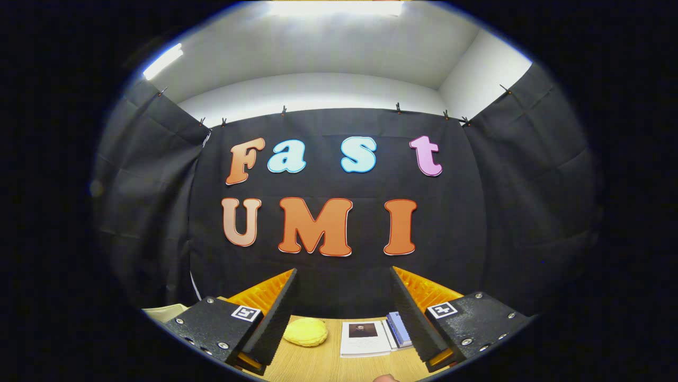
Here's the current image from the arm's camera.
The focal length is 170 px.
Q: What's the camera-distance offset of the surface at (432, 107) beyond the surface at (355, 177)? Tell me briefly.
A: Close to 0.480 m.
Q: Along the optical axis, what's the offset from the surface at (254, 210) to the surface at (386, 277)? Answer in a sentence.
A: My estimate is -0.123 m.
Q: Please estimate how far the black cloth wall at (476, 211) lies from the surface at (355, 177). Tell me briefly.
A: Straight line: 0.649 m.
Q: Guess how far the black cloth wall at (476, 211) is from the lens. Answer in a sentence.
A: The camera is 0.680 m from the black cloth wall at (476, 211).
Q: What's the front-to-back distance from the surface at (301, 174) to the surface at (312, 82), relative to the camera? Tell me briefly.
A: Just about 0.530 m.
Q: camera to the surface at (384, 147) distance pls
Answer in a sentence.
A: The depth is 0.805 m.
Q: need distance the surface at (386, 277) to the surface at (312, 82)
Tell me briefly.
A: Approximately 1.932 m.
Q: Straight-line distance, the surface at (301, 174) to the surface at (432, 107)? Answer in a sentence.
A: They're about 1.409 m apart.
